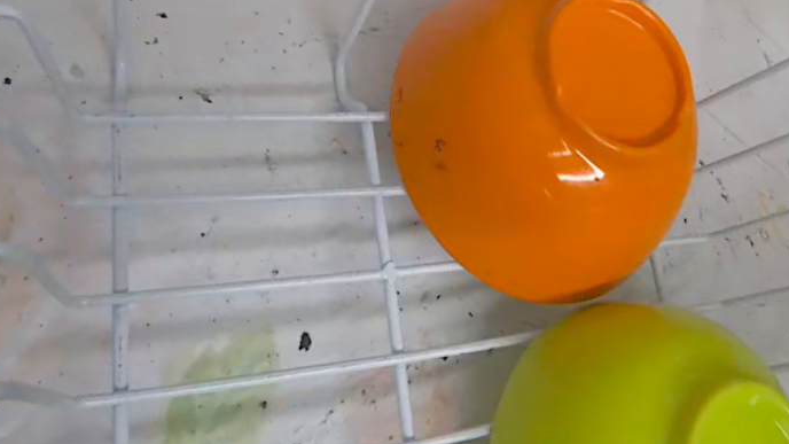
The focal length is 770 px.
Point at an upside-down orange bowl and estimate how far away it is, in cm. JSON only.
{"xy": [541, 137], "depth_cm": 23.6}
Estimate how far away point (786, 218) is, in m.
0.375
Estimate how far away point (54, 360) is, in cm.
22.5
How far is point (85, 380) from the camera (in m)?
0.227
